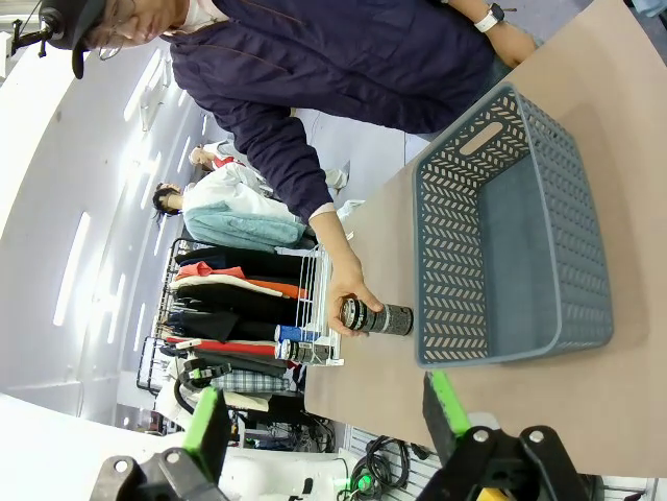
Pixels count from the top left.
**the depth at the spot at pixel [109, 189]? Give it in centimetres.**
Depth: 318.2 cm.

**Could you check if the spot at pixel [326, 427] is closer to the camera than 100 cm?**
no

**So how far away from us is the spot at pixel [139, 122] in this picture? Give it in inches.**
Approximately 134.9 in.

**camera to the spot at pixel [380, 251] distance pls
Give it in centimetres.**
It's roughly 92.8 cm from the lens.

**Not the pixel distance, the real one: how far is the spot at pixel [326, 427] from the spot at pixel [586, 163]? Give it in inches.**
Roughly 91.9 in.

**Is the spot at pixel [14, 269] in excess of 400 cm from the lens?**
no

